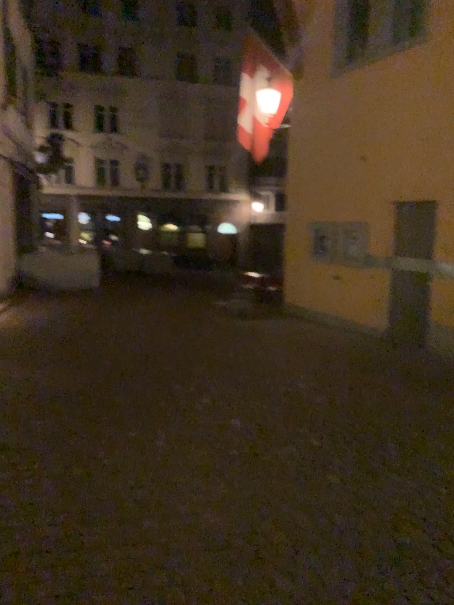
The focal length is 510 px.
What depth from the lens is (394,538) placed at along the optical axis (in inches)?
105

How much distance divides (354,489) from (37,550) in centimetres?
186

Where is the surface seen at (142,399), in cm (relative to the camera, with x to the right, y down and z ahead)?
(-78, 96, 474)

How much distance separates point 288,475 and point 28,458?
5.79 ft

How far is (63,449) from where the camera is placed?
3627mm

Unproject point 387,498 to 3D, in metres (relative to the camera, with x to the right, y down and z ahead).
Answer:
(0.98, 1.23, 3.09)

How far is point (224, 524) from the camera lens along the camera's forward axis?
109 inches

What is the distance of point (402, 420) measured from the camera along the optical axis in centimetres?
444

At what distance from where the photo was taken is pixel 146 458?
139 inches

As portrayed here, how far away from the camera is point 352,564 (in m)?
2.45

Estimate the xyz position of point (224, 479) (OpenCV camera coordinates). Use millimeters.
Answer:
(-9, 1179, 3260)

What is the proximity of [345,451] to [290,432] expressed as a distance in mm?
482

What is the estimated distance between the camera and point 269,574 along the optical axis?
238 cm

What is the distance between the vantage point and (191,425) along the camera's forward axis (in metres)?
4.14

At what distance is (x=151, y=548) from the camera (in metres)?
2.55
